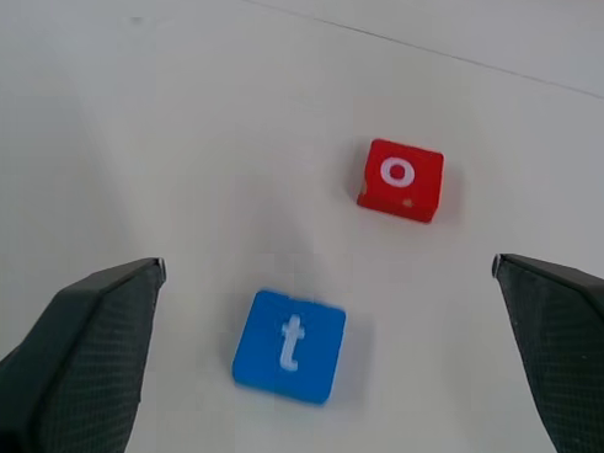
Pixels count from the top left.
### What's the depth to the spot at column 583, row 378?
roughly 0.071 meters

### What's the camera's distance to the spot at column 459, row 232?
roughly 0.192 meters

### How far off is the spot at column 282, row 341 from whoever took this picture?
roughly 0.150 meters

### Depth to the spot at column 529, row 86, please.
roughly 0.245 meters

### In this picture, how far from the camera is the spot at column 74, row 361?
roughly 0.064 meters

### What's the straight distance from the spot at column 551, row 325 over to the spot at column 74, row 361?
roughly 0.074 meters

